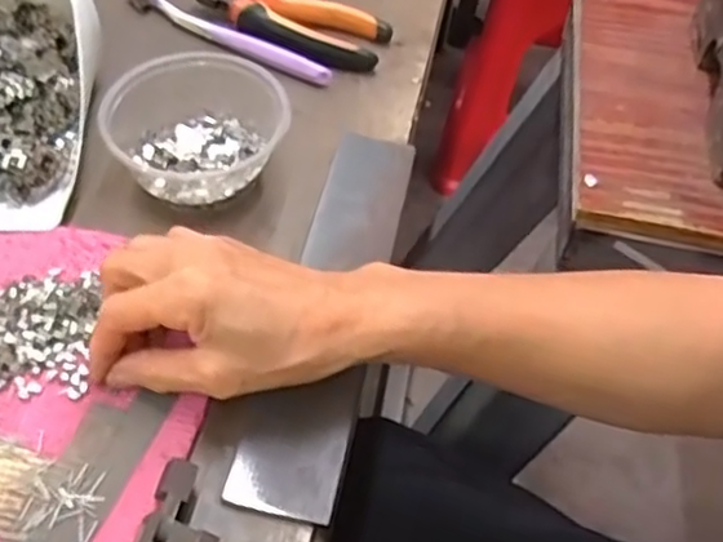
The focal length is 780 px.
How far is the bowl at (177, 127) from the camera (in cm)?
47.3
